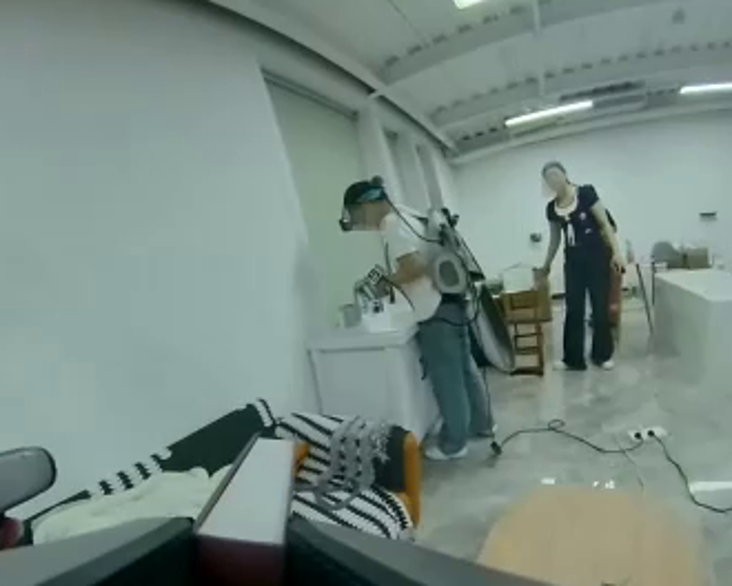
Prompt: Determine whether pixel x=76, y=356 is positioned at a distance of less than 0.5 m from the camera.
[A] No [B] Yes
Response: [A]

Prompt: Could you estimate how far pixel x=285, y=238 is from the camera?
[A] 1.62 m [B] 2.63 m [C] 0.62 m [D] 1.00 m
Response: [A]

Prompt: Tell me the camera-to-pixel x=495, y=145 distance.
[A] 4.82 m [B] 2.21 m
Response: [A]

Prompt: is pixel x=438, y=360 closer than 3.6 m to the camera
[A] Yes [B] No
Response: [A]

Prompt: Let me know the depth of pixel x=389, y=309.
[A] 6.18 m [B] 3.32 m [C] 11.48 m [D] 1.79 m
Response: [D]

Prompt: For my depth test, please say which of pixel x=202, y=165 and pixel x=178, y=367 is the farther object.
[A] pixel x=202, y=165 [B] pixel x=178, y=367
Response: [A]

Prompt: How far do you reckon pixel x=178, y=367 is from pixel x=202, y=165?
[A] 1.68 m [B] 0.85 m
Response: [B]

